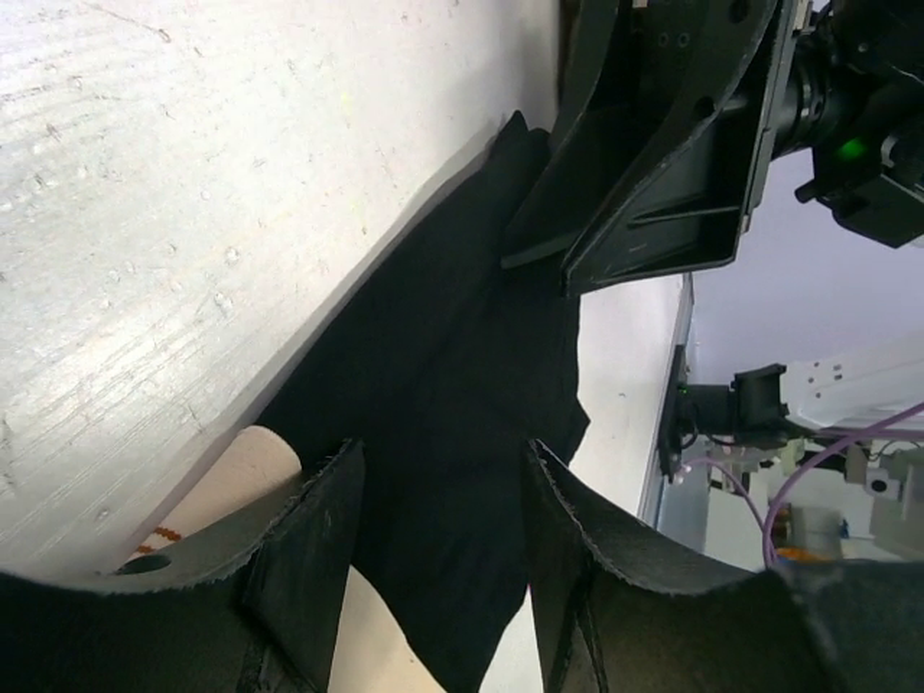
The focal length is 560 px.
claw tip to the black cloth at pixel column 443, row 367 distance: 4.9 centimeters
